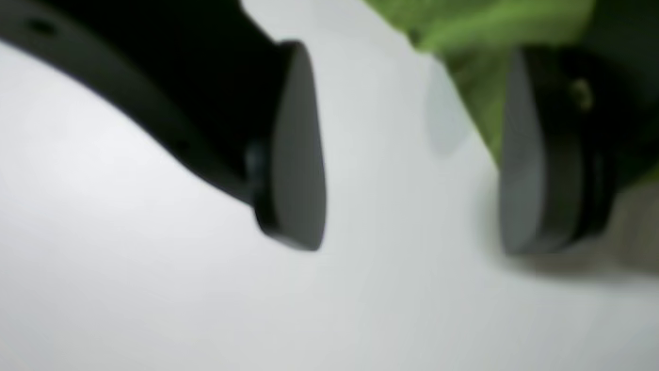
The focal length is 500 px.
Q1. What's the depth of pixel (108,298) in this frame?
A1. 19 centimeters.

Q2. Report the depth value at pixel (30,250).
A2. 19 centimeters.

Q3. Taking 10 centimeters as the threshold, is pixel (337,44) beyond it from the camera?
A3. Yes.

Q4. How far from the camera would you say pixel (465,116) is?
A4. 16 centimeters.

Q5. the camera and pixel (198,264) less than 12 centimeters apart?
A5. No.

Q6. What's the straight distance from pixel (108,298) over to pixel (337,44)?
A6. 11 centimeters.

